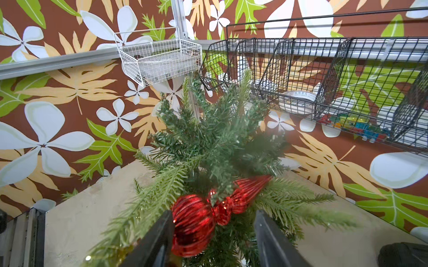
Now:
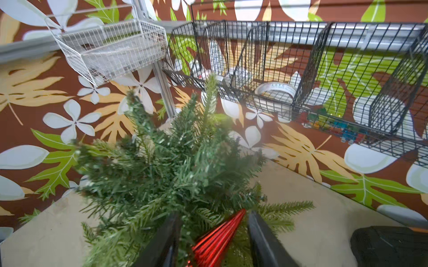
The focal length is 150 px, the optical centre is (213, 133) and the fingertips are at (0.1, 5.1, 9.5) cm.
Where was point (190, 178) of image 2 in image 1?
[232, 134]
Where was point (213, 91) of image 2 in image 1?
[246, 88]
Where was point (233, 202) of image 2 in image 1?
[259, 171]
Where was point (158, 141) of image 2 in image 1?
[207, 110]
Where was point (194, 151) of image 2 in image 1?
[232, 122]
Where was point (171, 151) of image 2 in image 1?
[216, 119]
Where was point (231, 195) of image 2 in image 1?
[258, 166]
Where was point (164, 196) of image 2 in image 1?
[207, 153]
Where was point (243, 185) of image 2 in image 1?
[269, 159]
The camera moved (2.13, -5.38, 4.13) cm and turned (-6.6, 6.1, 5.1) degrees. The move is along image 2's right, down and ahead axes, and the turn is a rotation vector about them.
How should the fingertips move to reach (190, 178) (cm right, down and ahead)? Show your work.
In image 1: (232, 134)
Lens distortion: small
With the camera's turn undone = (232, 134) rotated by (6.6, -6.1, -5.1) degrees = (215, 116)
Disparity in y = 116 - 178 = -62 px
Pixels from centre = 116 - 133 = -17 px
Depth = (focal length * move down - pixels from centre * move ahead) / disparity = (150 * (-5.38) - (-17) * 4.13) / (-62) = (-807 - (-70.21)) / (-62) = -736.79 / (-62) = 11.9 cm
Right of the camera: about -1.8 cm
Down from the camera: about 3.4 cm
From the fingertips = (right, down, depth) - fingertips = (-1.8, 3.4, 11.9) - (0.1, 5.1, 9.5) = (-1.9, -1.7, 2.4) cm
Would closing now pinch that exact spot? no
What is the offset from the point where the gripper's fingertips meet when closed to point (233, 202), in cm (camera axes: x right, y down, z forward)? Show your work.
In image 1: (259, 171)
Lens distortion: small
With the camera's turn undone = (259, 171) rotated by (6.6, -6.1, -5.1) degrees = (244, 149)
Disparity in y = 149 - 202 = -53 px
Pixels from centre = 149 - 133 = 16 px
Depth = (focal length * move down - pixels from centre * move ahead) / disparity = (150 * (-5.38) - 16 * 4.13) / (-53) = (-807 - 66.08) / (-53) = -873.08 / (-53) = 16.5 cm
Right of the camera: about 2.2 cm
Down from the camera: about 7.1 cm
From the fingertips = (right, down, depth) - fingertips = (2.2, 7.1, 16.5) - (0.1, 5.1, 9.5) = (2.1, 2.0, 7.0) cm
Would closing now pinch that exact spot? no
